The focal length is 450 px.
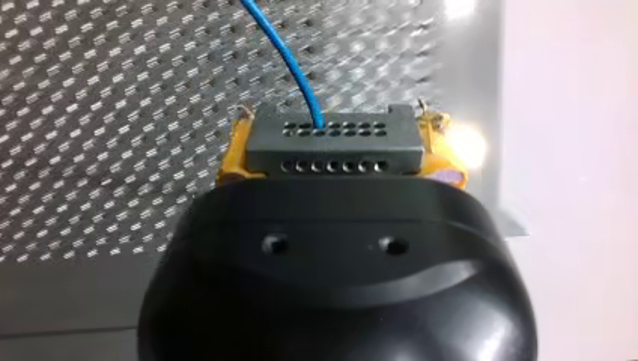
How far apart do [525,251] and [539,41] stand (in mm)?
180

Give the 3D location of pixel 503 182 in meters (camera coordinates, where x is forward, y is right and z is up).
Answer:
(0.390, 0.160, 0.002)

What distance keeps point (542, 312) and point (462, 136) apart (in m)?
0.188

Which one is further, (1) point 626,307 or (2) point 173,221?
(1) point 626,307

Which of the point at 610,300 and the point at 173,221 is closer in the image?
the point at 173,221

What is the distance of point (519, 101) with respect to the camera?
1.230 ft

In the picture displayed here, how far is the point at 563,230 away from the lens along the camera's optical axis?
40.1cm

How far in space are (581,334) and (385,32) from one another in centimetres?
33.3

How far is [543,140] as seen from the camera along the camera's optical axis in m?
0.383

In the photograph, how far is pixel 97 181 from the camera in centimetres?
37.5

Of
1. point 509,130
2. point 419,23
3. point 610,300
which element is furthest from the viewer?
point 610,300

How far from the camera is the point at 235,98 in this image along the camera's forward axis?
364 millimetres

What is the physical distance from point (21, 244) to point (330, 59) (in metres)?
0.302

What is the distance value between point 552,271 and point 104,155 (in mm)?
404

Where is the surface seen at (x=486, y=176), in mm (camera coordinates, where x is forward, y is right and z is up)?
(375, 140, 7)

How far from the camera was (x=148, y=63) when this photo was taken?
360mm

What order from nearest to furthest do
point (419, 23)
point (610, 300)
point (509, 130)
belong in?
point (419, 23) < point (509, 130) < point (610, 300)

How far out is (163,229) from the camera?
1.251 feet

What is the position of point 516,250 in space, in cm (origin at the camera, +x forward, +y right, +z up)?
(40.5, 17.8, -5.8)

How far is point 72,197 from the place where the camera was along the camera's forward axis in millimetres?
378

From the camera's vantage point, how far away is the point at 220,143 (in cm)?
37.0

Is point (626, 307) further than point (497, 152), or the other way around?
point (626, 307)

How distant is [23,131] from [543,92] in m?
0.428
